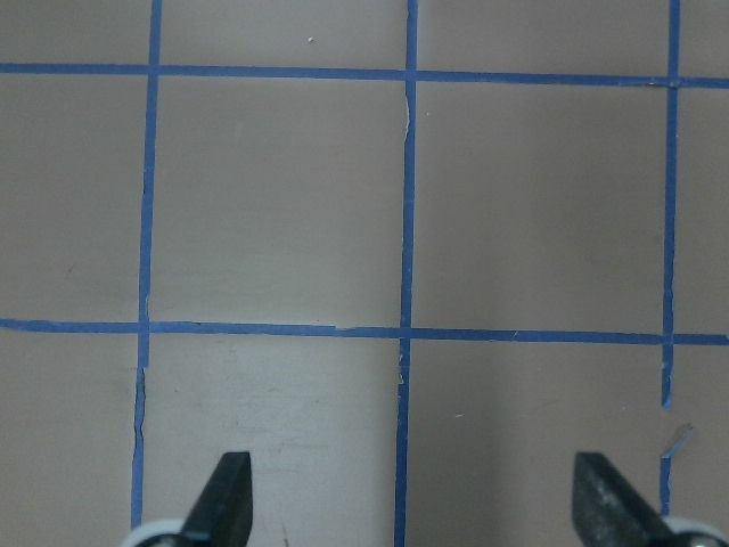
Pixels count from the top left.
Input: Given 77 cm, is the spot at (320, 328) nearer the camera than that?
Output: yep
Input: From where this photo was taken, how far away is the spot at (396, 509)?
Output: approx. 48.0 cm
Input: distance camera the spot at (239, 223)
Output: approx. 48.6 cm
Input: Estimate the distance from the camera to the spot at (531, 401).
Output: approx. 48.2 cm
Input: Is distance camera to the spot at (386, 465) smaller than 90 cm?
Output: yep
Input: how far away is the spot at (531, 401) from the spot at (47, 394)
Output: approx. 44.4 cm
